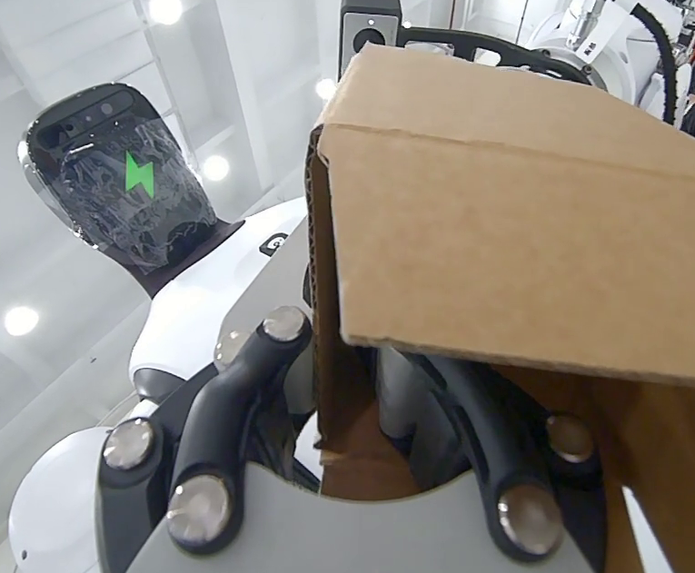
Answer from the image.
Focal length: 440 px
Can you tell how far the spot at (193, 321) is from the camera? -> about 40.8cm
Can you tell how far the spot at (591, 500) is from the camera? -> about 6.9cm
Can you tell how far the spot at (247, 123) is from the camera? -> about 412.8cm
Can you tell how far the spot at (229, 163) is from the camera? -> about 443.4cm
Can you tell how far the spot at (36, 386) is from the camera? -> about 410.8cm
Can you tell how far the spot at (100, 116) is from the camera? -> about 46.4cm
